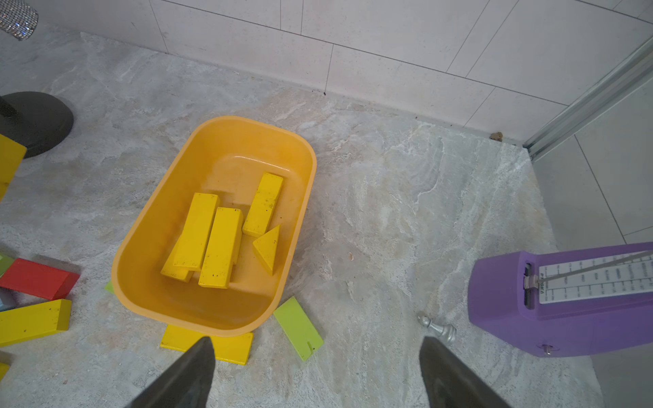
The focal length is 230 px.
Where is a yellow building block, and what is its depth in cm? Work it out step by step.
Pixel: (259, 216)
Edge pixels: (252, 235), (274, 175)
Size in the image = √((274 − 252)² + (235 − 175)²) = 64 px
Actual size ≈ 9.1 cm
Depth = focal length × actual size ÷ size in the image = 230 × 9.1 ÷ 64 = 32.7 cm
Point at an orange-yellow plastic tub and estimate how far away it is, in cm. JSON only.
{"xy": [232, 149], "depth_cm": 35.3}
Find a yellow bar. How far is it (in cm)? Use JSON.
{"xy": [223, 247], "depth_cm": 27.1}
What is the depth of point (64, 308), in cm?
24.4
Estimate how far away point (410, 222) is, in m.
0.357
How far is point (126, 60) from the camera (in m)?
0.435
